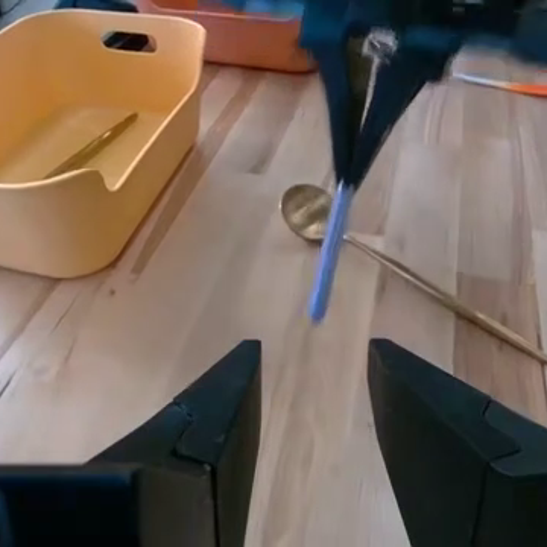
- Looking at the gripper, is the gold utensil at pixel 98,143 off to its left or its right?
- Left
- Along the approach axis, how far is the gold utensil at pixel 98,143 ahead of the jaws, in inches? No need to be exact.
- 11 in
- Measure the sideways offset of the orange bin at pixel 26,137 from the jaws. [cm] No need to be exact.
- 20 cm left
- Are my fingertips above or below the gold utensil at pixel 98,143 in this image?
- Below
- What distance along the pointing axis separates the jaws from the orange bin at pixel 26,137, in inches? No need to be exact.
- 11 in
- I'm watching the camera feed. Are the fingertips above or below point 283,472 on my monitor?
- Above
